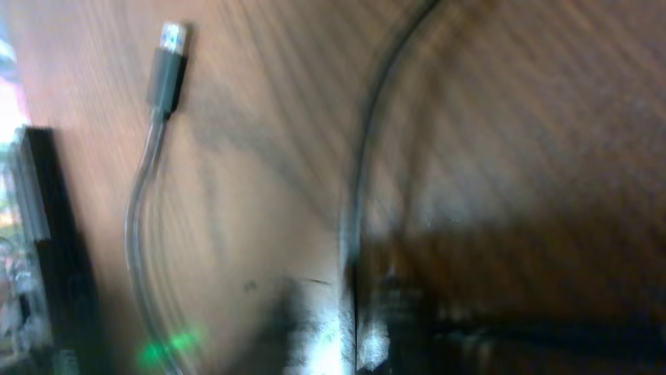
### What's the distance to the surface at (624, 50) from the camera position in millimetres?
~63mm

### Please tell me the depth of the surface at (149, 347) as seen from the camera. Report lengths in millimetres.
~180mm

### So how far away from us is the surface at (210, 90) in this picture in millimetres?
~143mm

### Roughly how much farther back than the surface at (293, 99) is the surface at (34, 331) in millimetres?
~93mm

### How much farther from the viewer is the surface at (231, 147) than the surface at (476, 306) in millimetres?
~56mm

